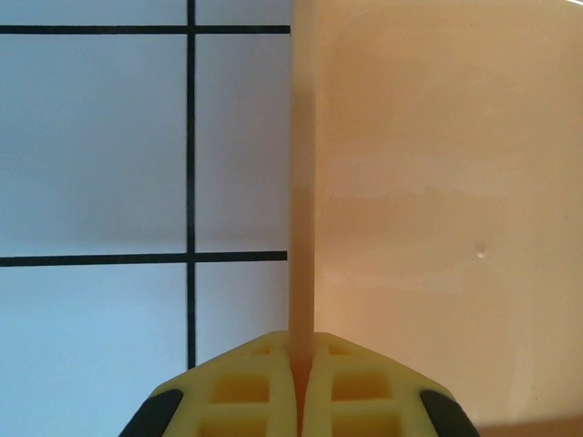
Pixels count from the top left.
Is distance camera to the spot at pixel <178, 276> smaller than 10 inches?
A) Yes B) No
A
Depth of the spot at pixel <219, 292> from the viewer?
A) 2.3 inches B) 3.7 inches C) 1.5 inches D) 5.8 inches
D
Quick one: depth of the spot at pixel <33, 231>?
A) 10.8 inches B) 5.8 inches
B
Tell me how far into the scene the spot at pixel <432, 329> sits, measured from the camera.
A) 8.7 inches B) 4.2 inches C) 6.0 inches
C
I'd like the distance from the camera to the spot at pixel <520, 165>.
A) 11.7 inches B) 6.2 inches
B
